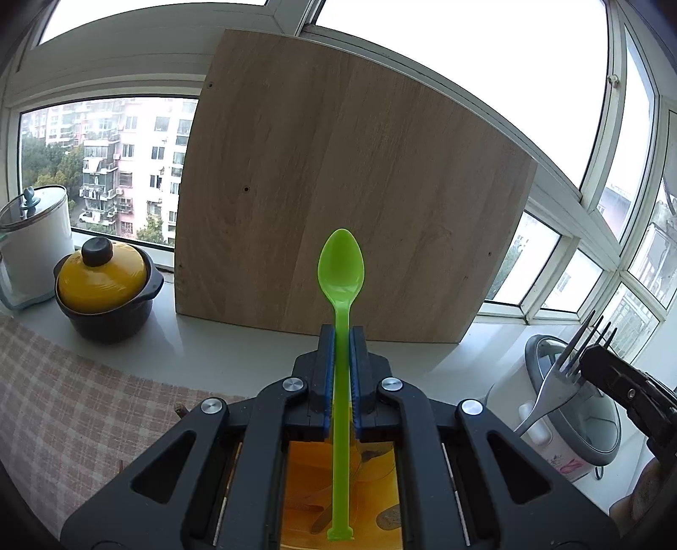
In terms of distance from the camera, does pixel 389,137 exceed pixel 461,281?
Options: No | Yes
No
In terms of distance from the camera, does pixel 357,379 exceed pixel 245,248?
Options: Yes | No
No
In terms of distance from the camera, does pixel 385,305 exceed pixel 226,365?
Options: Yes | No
Yes
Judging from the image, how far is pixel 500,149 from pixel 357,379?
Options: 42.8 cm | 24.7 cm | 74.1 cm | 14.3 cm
42.8 cm
